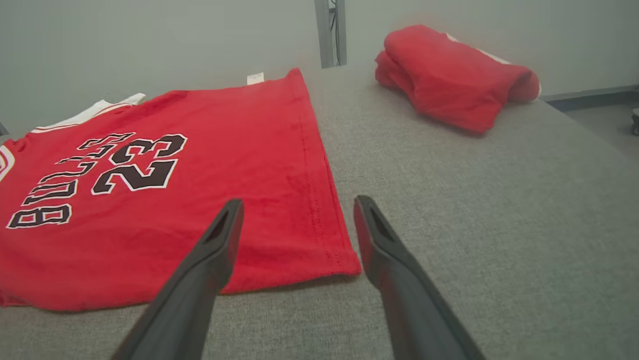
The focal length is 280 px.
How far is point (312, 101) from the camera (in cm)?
33.1
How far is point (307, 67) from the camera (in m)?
0.728
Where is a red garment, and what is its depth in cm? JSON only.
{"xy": [459, 84], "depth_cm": 23.6}
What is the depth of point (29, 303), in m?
0.174
